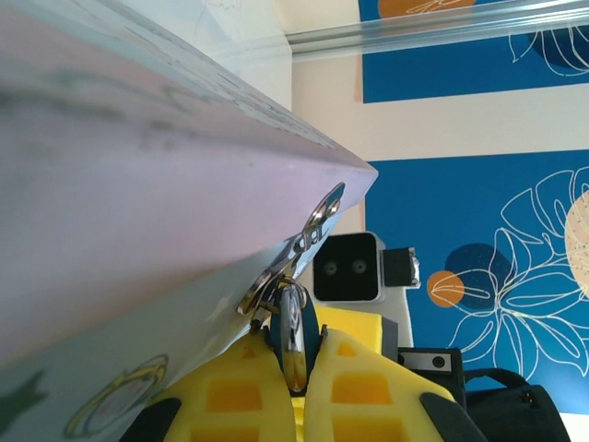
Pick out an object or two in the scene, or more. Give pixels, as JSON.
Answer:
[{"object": "metal hasp", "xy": [314, 220]}]

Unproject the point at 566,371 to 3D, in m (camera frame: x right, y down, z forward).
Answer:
(0.429, 0.237, 0.566)

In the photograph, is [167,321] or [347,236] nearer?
[167,321]

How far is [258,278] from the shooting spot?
0.088 m

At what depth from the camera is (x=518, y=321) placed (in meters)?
0.587

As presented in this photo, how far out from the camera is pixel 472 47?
0.642 m

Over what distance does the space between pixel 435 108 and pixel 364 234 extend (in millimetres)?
525

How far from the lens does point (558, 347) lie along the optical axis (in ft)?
1.873

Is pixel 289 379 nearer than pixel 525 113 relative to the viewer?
Yes

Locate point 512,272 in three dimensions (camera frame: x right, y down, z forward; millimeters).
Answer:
(361, 86, 597)

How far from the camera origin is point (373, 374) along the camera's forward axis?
71 mm

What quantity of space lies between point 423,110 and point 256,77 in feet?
1.095

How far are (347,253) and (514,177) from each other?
0.525 metres

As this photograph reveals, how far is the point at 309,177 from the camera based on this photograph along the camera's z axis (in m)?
0.086

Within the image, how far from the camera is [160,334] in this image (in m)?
0.064

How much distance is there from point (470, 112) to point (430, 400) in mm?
679

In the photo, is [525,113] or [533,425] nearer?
[533,425]

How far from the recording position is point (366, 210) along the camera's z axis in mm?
661
